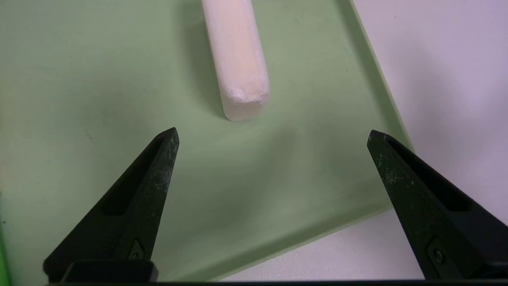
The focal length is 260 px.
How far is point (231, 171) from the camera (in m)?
0.189
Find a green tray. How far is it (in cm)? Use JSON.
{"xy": [108, 80], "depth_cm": 18.7}
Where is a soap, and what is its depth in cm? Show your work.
Position in the image: (230, 19)
Endpoints: (213, 62), (262, 51)
Size in the image = sqrt((262 - 213)**2 + (62 - 51)**2) = 50 px
Physical size ~ 2.7 cm
Depth = focal length * physical size / size in the image = 260 * 2.7 / 50 = 14.0 cm
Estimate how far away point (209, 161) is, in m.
0.188
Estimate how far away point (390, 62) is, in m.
0.210
